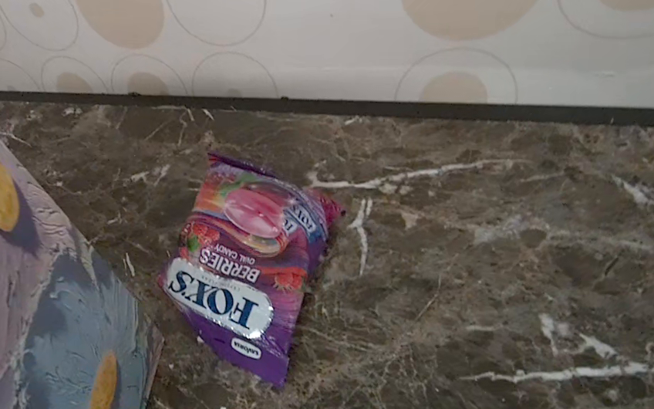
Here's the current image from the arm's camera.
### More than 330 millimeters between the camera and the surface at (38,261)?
No

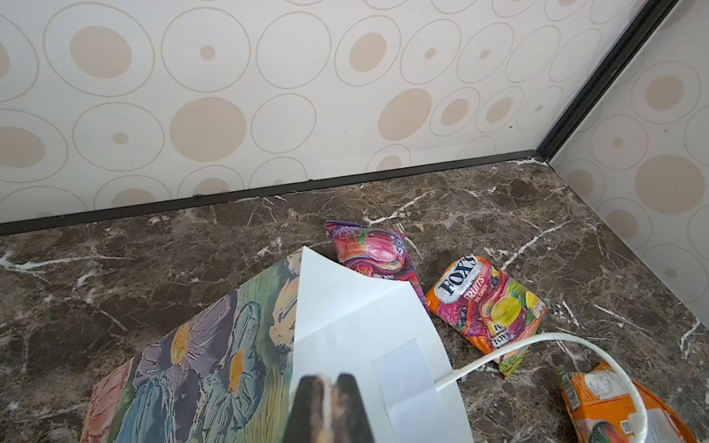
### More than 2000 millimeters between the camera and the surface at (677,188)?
No

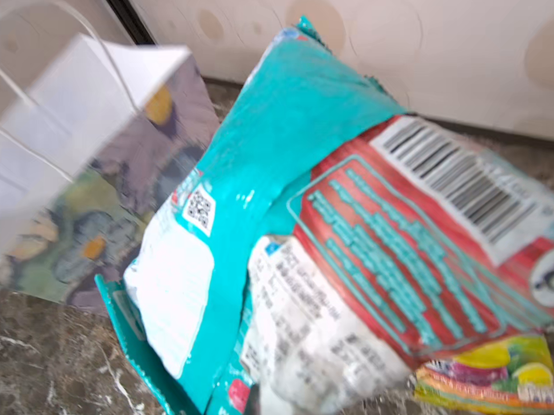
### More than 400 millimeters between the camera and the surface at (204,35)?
Yes

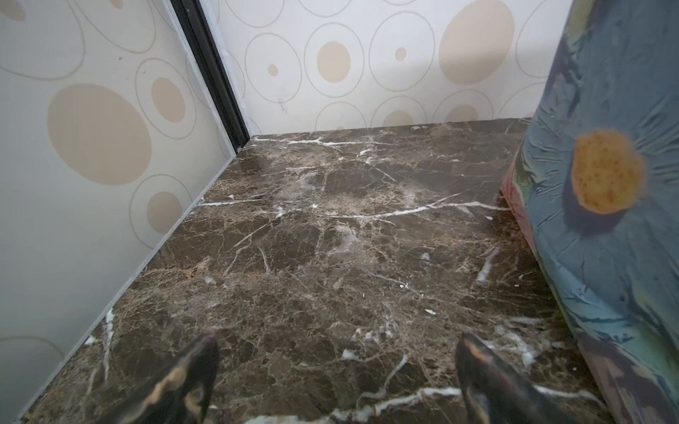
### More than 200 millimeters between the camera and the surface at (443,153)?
Yes

